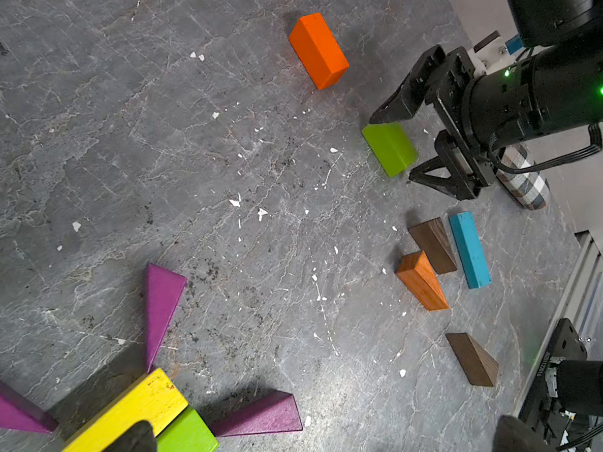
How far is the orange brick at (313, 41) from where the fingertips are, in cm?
34.2
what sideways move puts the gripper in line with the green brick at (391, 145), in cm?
7.4 right
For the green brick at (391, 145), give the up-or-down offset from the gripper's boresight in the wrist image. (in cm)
1.7 up
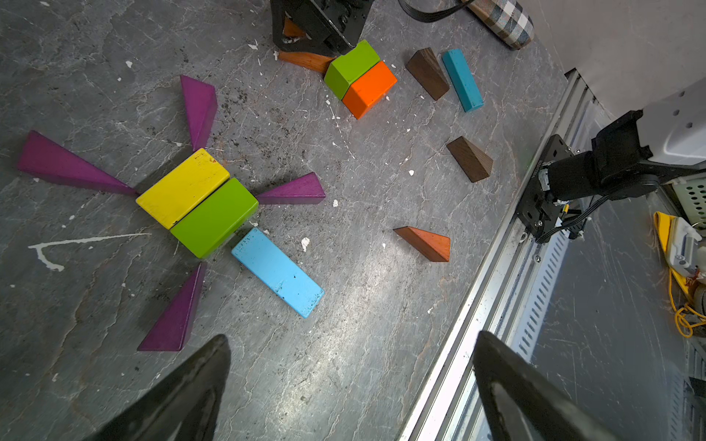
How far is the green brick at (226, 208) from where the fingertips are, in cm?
15.3
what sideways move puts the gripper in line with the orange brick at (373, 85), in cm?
2.5 right
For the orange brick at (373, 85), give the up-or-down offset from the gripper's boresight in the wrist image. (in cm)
8.1 up
